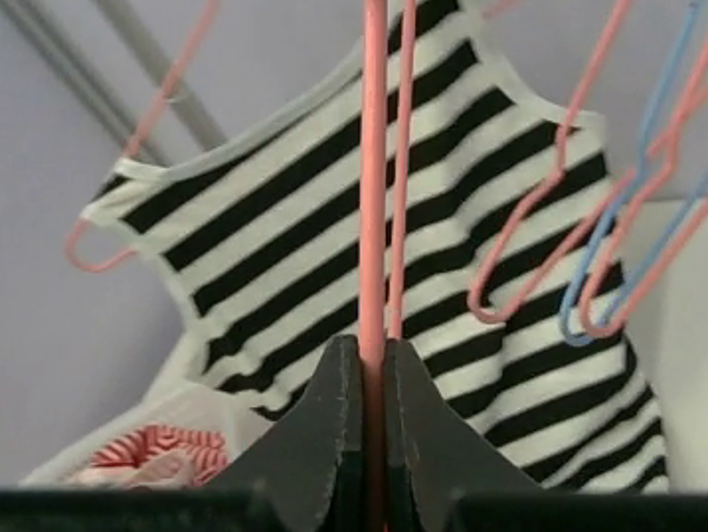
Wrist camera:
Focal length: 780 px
Camera-wise, the point at (x=428, y=93) or the point at (x=40, y=238), which is closer? the point at (x=428, y=93)
What depth would a depth sensor at the camera report for the point at (x=242, y=301)? 58.1 centimeters
depth of the point at (x=467, y=182) 54.4 centimeters
How far is the point at (x=428, y=93) from the point at (x=91, y=252)? 59.9 centimeters
Tell me by how much the point at (x=91, y=252) is farther from the camera than the point at (x=412, y=414). 86.7 centimeters
